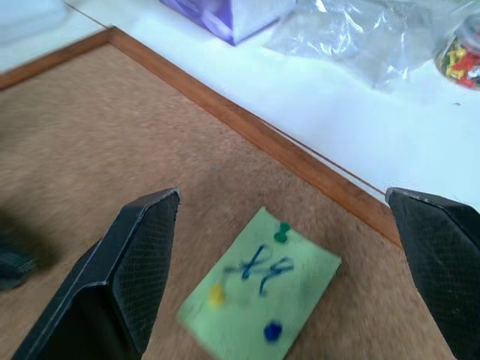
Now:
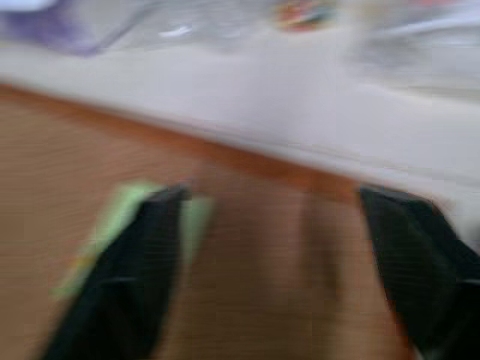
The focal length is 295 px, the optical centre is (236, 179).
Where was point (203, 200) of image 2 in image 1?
[335, 254]
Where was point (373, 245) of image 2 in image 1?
on the gripper
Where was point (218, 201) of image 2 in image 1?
[350, 261]
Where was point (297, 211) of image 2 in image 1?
hidden
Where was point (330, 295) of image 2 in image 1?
out of view
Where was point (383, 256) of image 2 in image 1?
on the gripper
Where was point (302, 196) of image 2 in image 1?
hidden
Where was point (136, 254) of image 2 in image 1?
on the gripper
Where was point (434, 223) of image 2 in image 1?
on the gripper
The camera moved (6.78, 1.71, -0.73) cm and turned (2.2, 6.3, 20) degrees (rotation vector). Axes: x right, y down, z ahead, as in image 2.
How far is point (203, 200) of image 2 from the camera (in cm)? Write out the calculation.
Match in image 1: (335, 254)
Lens distortion: small
Without the rotation = (335, 254) rotated by (-2.2, -6.3, -20) degrees = (322, 231)
Shift in x = 322 - 203 = 119 px
Pixels from centre = 322 - 236 = 86 px
Depth = (focal length * move right - pixels from centre * move ahead) / shift = (295 * 6.78 - 86 * (-0.73)) / 119 = (2000.1 - (-62.78)) / 119 = 2062.88 / 119 = 17.3 cm
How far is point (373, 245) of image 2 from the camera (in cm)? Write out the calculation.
Match in image 1: it moves with the camera, so can't triangulate
Depth by eye ≈ 9.0 cm
